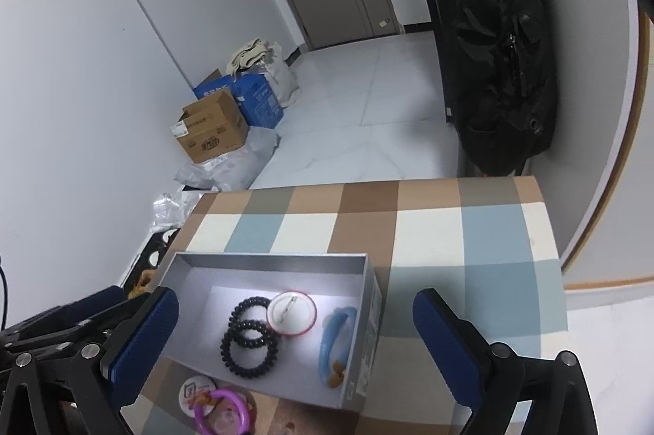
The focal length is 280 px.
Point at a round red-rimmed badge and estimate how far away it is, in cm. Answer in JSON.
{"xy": [292, 314], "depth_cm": 22.4}
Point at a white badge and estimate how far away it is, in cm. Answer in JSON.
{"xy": [194, 391], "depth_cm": 19.9}
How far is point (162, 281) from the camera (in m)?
0.23
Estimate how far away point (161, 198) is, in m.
1.07
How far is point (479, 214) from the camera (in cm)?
21.9
